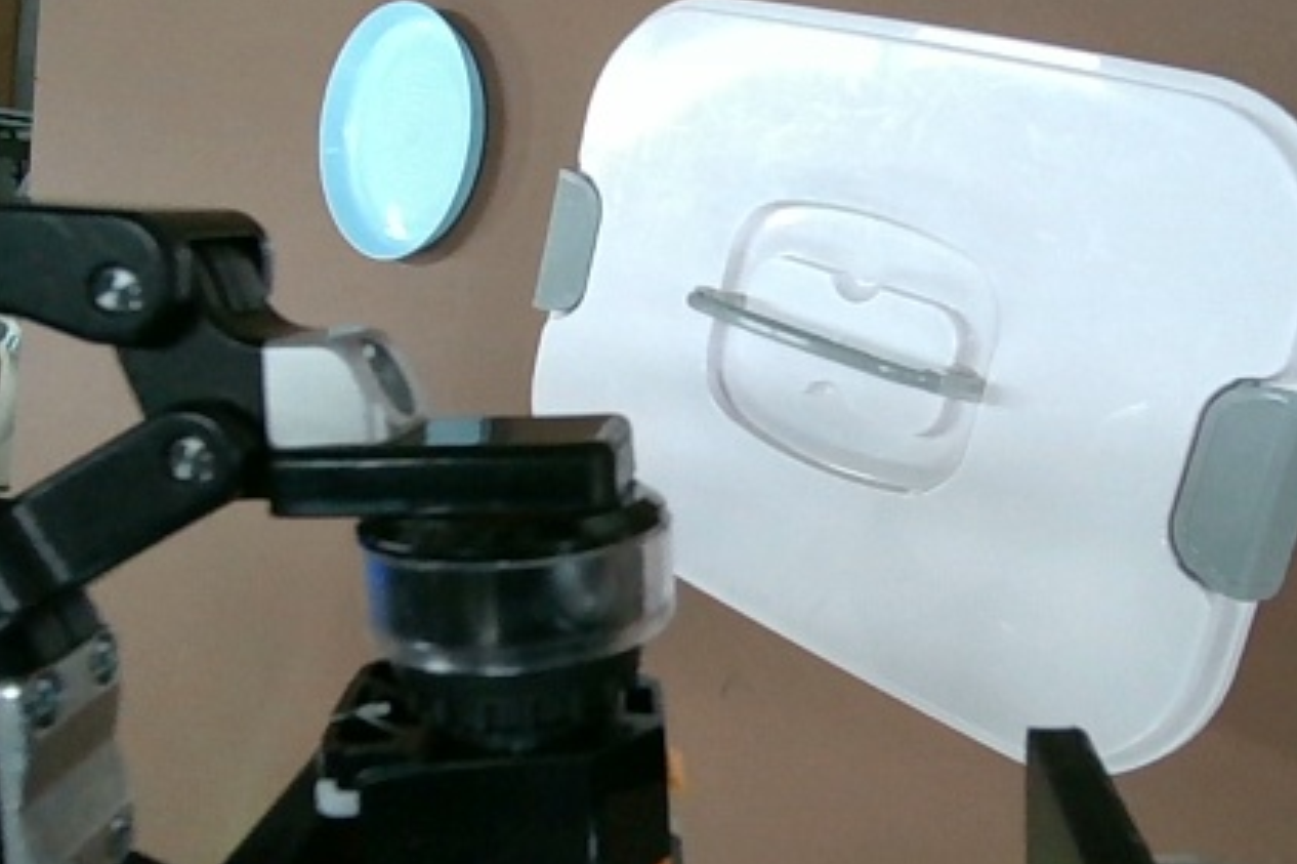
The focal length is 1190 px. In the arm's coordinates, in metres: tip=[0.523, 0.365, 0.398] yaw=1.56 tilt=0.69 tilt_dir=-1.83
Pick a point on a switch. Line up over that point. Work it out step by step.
Switch: pixel (520, 850)
Where the gripper would land: (709, 760)
Gap right in the picture ≈ 0.002 m
Gap up in the picture ≈ 0.000 m
Picture right, in the arm's axes = (cos(yaw), sin(yaw)) = (cos(1.56), sin(1.56)) = (0.011, 1.000)
Picture up, in the arm's axes = (-sin(yaw), cos(yaw)) = (-1.000, 0.011)
Move = gap right × picture right + gap up × picture up = 0.002 × (0.011, 1.000) + 0.000 × (-1.000, 0.011) = (0.000, 0.002) m
Goal = tip + move = (0.523, 0.365) + (0.000, 0.002) = (0.523, 0.367) m
Length of the move = √(0.000² + 0.002²) = 0.002 m
Lined up before moving (within 0.02 m)? 0.002 < 0.02, so yes
